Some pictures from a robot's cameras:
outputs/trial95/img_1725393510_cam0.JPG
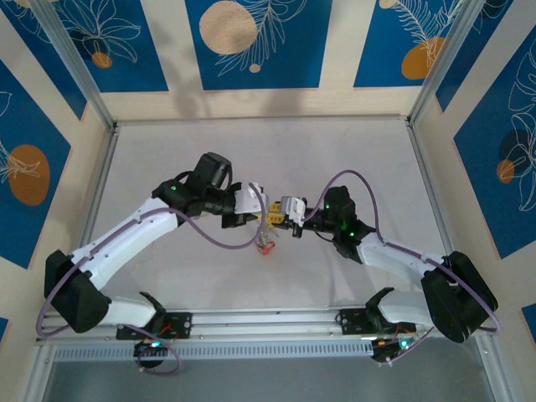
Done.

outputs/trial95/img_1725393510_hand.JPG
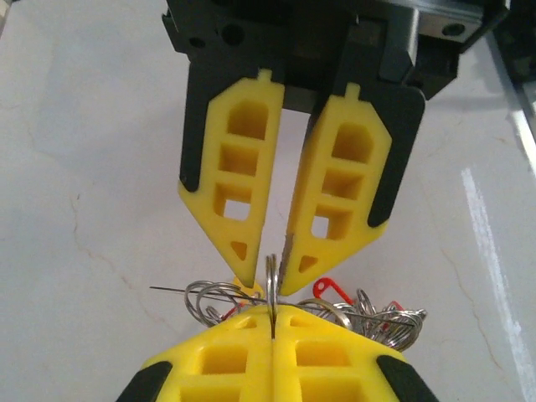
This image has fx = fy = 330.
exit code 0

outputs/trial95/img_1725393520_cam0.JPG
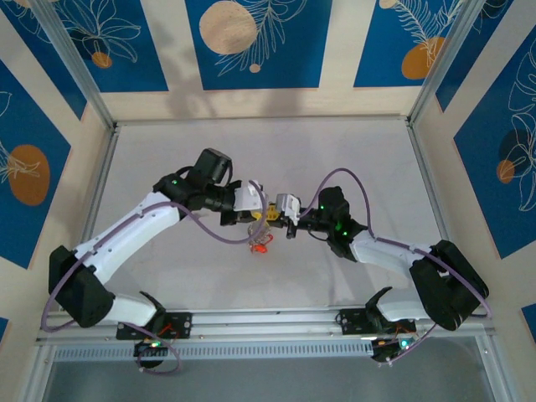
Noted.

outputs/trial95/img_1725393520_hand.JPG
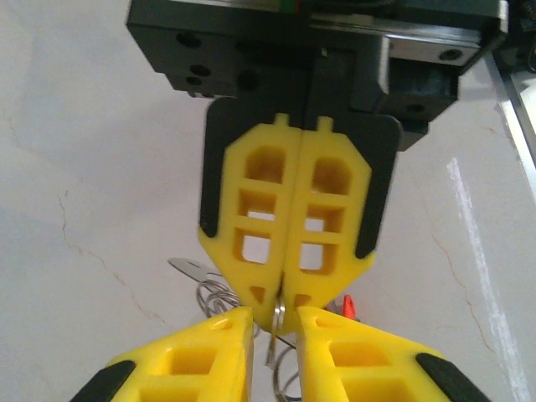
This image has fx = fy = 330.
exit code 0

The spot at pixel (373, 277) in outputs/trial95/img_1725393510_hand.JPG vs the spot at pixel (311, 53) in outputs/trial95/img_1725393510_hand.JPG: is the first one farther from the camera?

Yep.

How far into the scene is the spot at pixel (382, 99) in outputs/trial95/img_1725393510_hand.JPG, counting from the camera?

9.0 cm.

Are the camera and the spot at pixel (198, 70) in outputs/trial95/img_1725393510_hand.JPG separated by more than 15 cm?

Nope.

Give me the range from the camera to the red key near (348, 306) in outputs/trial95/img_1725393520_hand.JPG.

27.9 cm.

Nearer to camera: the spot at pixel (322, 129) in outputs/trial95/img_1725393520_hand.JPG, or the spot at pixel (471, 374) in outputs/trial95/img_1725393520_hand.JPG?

The spot at pixel (322, 129) in outputs/trial95/img_1725393520_hand.JPG.

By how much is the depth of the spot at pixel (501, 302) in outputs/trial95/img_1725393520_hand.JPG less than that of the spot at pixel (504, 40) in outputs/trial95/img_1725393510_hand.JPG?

6.9 cm.

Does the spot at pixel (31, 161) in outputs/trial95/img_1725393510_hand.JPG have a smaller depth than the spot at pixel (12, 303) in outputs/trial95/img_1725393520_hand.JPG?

Nope.

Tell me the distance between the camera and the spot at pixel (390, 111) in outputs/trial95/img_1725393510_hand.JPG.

9.0 cm.

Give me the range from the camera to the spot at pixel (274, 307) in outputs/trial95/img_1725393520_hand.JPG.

9.8 cm.

